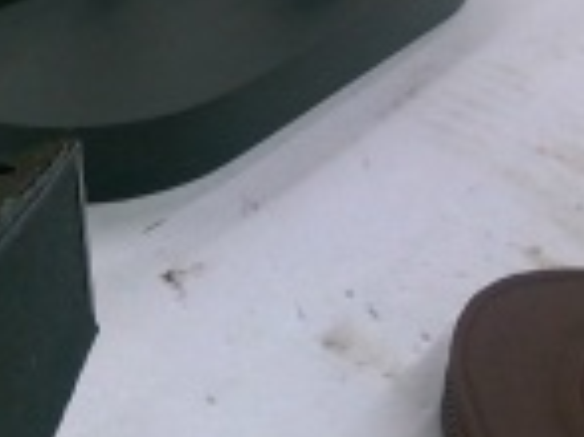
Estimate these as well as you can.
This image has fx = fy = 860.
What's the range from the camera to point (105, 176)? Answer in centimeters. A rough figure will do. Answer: about 26 cm
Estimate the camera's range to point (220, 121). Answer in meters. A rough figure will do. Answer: about 0.27 m
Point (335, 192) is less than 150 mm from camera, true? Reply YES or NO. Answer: NO
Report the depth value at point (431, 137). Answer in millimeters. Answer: about 314 mm
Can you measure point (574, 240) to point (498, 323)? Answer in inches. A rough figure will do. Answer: about 3 in
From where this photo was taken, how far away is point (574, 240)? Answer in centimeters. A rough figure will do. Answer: about 28 cm
